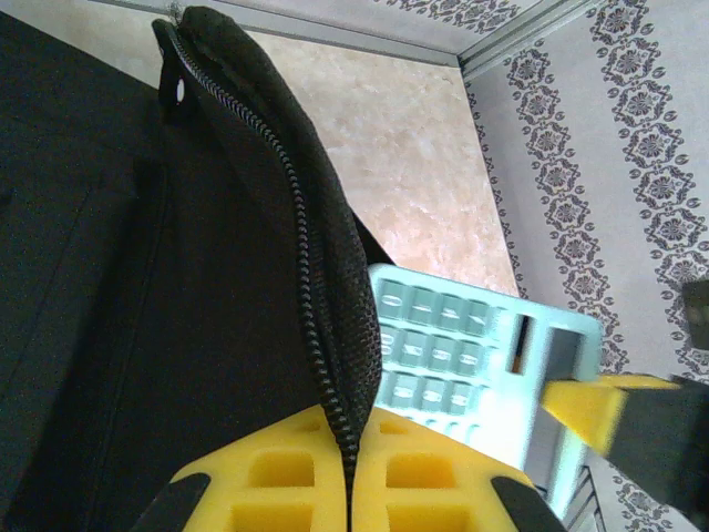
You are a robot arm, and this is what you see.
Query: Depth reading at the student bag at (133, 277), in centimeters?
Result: 30.8 centimetres
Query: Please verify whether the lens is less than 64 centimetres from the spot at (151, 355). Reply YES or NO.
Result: YES
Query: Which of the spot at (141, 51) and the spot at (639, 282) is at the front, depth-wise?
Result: the spot at (141, 51)
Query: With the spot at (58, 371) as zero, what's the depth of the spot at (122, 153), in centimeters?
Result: 4.6 centimetres
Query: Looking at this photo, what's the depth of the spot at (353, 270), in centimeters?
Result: 7.4 centimetres
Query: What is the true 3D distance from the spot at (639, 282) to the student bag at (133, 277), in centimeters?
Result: 66.8 centimetres
